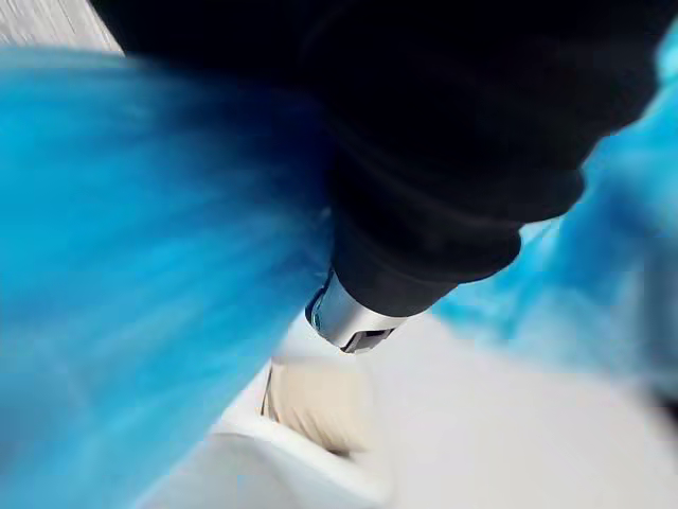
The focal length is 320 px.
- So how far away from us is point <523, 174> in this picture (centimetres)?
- Somewhere near 6.4 centimetres.
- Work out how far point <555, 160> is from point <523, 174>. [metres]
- Roughly 0.007 metres in a straight line.
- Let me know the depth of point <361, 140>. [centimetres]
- Looks like 7.2 centimetres.
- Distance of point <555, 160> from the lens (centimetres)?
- It's roughly 6.3 centimetres from the lens.
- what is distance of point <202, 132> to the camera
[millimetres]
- Point <202, 132> sits about 89 millimetres away.
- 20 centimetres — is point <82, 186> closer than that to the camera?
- yes
